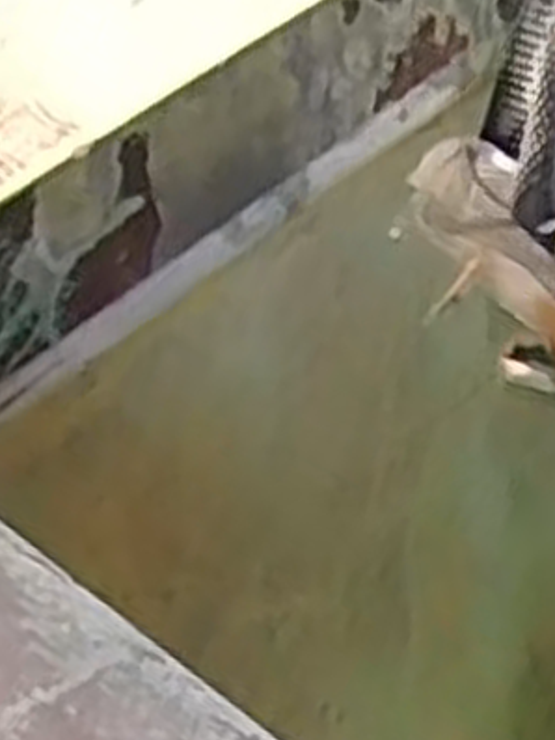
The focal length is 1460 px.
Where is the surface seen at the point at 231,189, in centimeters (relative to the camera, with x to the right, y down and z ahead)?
(-2.1, -8.3, 67.8)

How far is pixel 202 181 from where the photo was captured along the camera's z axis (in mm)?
660

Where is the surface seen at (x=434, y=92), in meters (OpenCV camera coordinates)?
(0.083, -0.145, 0.764)

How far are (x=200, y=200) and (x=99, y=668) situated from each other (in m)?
0.299

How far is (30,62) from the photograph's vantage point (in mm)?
664

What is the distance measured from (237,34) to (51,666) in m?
0.344

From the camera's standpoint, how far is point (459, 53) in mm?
764

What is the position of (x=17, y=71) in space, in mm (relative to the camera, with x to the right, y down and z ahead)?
(-116, -133, 662)

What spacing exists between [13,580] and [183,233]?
0.261 meters

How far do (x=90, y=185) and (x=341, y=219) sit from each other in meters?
0.218

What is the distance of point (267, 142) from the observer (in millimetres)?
680

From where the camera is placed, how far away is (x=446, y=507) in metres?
1.062

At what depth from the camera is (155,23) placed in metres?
0.681

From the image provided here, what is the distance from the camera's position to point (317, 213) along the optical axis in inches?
30.95

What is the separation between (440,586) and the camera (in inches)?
44.03

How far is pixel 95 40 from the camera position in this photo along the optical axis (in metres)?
0.678

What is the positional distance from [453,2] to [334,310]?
0.199m

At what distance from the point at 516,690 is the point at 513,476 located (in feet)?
0.808
